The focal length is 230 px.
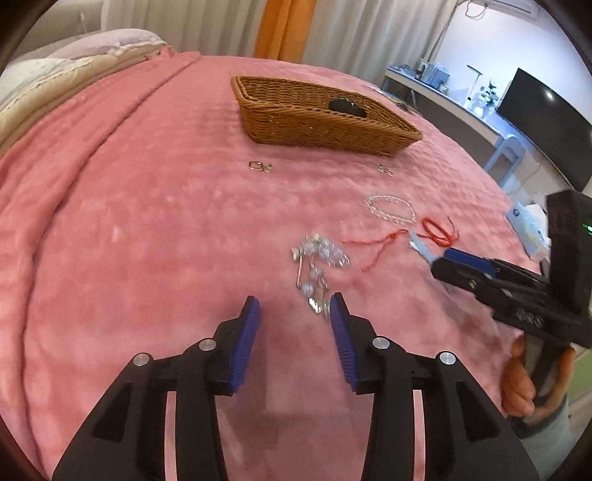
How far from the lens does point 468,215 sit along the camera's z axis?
0.288 meters

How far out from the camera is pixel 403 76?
1449 millimetres

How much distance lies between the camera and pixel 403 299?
0.159 m

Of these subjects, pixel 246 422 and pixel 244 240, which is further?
pixel 244 240

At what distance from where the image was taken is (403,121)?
1.059 feet

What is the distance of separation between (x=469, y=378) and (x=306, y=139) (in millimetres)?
288

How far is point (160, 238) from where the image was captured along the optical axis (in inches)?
5.65

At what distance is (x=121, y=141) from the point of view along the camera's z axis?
0.211 m

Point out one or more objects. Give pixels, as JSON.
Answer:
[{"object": "silver crystal chain", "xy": [317, 270]}, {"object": "TV", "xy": [544, 122]}]

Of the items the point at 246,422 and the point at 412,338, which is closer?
the point at 246,422

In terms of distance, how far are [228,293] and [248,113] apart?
0.196 m

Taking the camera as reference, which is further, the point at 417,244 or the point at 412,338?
the point at 417,244

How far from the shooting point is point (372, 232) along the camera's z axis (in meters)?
0.199

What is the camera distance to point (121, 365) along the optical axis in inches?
3.31

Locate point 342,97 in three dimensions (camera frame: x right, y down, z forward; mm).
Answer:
(92, -290, 372)

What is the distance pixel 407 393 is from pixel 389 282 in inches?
4.89

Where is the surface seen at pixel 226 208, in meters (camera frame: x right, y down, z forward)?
(-0.056, -0.029, 0.178)

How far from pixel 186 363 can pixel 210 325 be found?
0.052 metres
